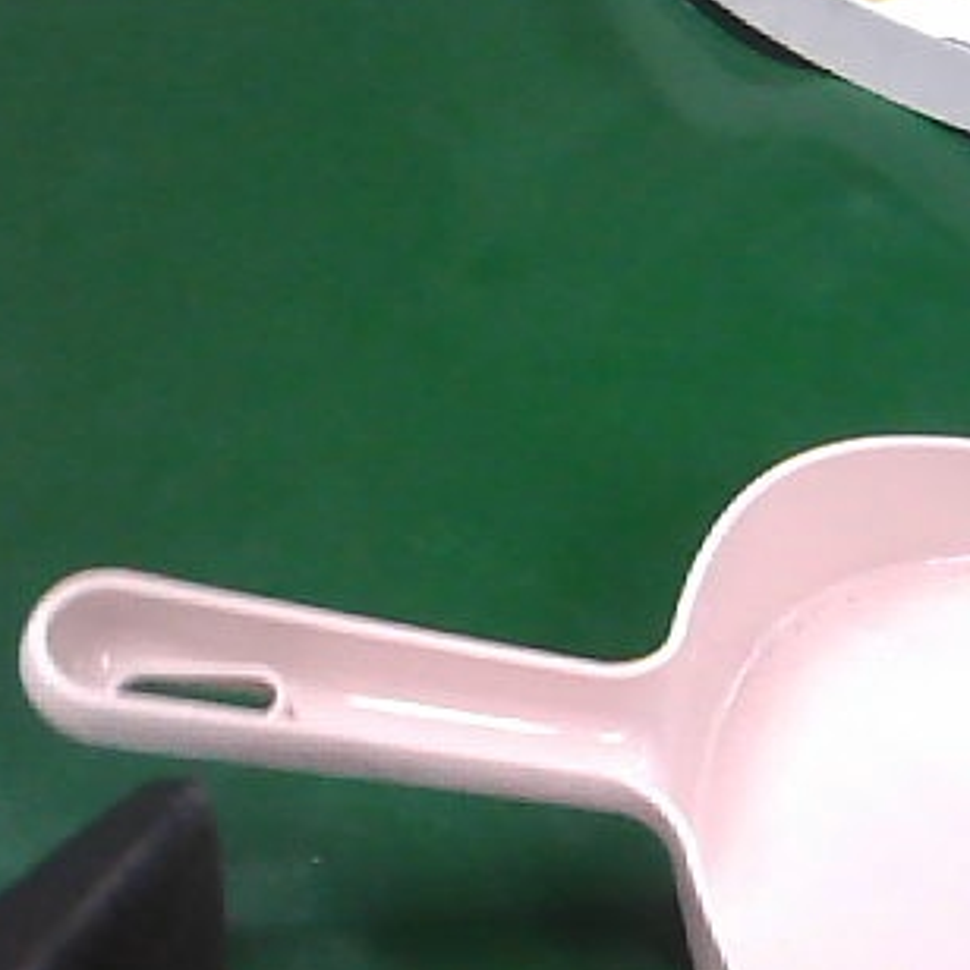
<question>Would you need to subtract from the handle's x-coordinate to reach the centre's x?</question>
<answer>no</answer>
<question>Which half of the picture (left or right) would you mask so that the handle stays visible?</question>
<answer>right</answer>
